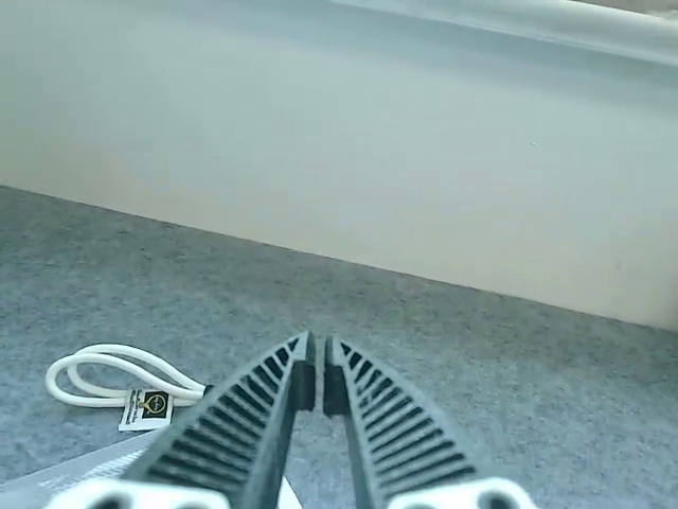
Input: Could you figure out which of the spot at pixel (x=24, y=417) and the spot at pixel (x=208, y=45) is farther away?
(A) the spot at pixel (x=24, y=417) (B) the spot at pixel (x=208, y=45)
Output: (B)
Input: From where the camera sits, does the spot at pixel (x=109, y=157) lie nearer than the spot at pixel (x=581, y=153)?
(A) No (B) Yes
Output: (A)
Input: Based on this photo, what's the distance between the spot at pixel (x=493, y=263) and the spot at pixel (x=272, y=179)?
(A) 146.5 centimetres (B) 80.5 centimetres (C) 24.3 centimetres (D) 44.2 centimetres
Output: (C)
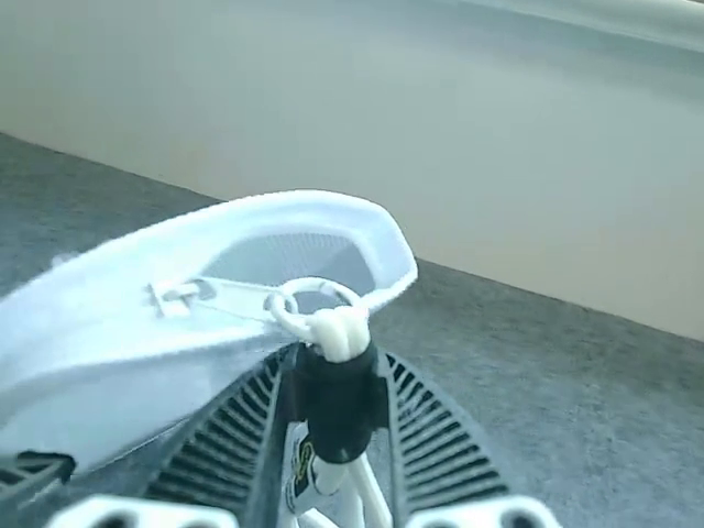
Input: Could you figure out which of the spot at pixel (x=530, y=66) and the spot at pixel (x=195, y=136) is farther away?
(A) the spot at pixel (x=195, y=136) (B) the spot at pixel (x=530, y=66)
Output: (A)
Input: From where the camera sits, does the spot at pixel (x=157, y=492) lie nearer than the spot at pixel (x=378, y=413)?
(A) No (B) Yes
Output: (B)
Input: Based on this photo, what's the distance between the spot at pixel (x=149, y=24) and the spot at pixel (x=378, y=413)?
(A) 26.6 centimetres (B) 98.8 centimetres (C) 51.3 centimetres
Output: (C)
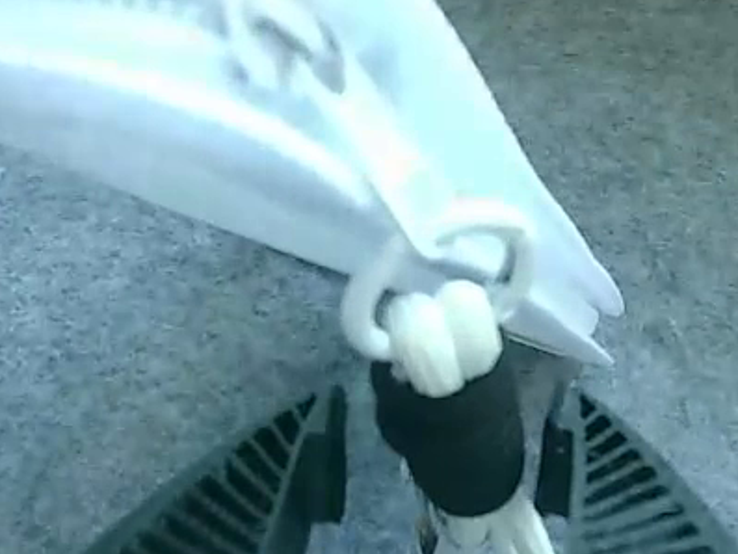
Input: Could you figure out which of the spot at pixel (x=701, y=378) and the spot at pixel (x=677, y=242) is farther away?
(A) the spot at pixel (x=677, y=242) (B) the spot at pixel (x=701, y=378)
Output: (A)
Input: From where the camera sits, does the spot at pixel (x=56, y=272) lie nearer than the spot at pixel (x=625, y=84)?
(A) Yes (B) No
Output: (A)
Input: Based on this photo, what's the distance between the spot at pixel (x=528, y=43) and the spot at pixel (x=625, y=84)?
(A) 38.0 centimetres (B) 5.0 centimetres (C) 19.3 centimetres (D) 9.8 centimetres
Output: (B)
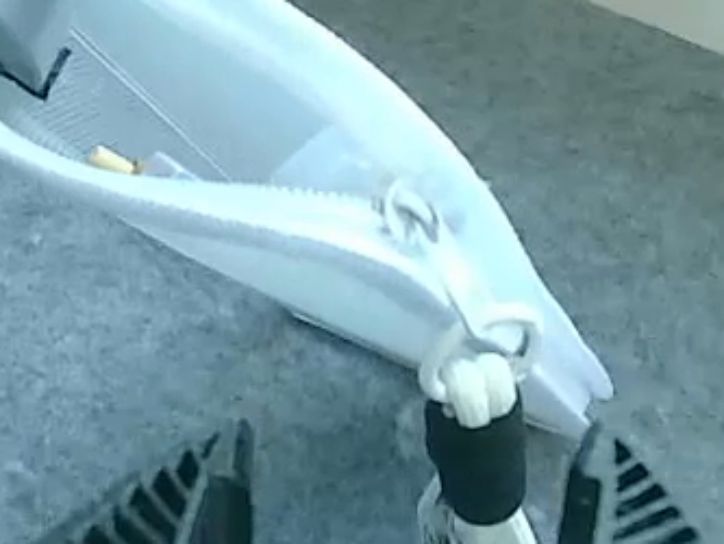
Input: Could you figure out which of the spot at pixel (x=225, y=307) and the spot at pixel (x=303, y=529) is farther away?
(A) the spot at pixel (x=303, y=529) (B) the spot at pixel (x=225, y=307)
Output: (B)
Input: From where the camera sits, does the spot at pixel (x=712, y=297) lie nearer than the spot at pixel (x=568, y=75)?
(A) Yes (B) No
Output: (A)
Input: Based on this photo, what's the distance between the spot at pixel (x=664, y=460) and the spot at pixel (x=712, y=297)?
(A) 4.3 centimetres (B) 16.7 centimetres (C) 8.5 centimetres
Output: (C)
